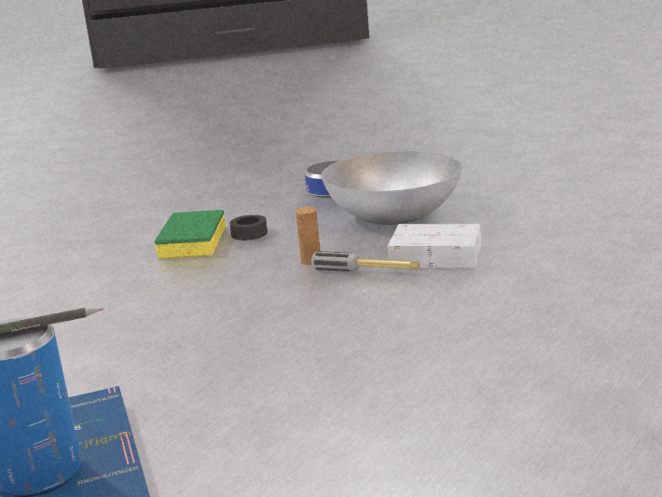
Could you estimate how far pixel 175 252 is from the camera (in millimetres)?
1208

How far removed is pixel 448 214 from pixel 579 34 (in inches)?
60.96

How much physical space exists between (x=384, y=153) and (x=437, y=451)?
68.9cm

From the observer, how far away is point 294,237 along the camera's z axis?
4.093 ft

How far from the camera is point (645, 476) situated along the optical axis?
2.272ft

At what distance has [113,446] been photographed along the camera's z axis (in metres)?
0.764

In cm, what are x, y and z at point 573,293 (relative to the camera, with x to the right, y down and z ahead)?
(26.2, 4.8, 100.5)

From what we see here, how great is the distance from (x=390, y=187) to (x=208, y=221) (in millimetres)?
274

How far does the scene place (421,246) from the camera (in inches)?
43.23

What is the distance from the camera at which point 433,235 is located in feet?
3.694

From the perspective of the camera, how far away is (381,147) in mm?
1642

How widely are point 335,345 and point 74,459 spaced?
0.996 ft

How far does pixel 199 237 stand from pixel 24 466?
21.29 inches

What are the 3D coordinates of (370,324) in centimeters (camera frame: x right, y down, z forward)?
(4.1, 8.0, 97.5)

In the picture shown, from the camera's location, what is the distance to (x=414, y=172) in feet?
4.447

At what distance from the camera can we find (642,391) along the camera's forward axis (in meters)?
0.805

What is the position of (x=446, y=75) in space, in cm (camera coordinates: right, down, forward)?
(27.4, -41.3, 221.8)
